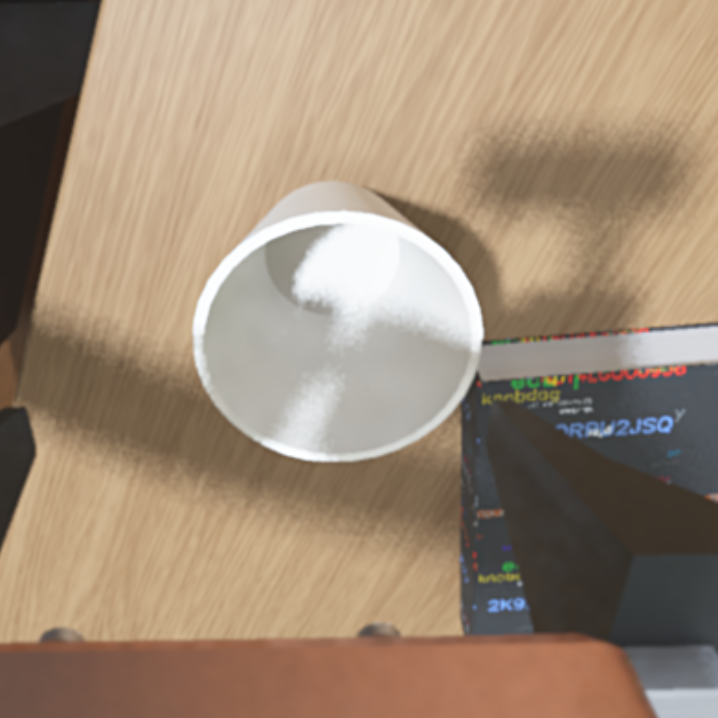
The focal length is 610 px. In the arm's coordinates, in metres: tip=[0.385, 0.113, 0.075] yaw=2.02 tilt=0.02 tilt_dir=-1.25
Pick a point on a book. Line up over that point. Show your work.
Book: pixel (632, 414)
Going straight down, the gripper lands at: (289, 206)
Error right in the picture ≈ 0.148 m
Error up in the picture ≈ -0.087 m
Picture right, in the arm's axes = (cos(yaw), sin(yaw)) = (cos(2.02), sin(2.02)) = (-0.434, 0.901)
Picture up, in the arm's axes = (-sin(yaw), cos(yaw)) = (-0.901, -0.434)
Move = error right * picture right + error up * picture up = 0.148 * (-0.434, 0.901) + (-0.087) * (-0.901, -0.434) = (0.014, 0.171) m
Target = tip + move = (0.385, 0.113) + (0.014, 0.171) = (0.399, 0.284) m
Length of the move = sqrt(0.014^2 + 0.171^2) = 0.172 m
Lined up before moving (within 0.02 m)? 0.172 >= 0.02, so no
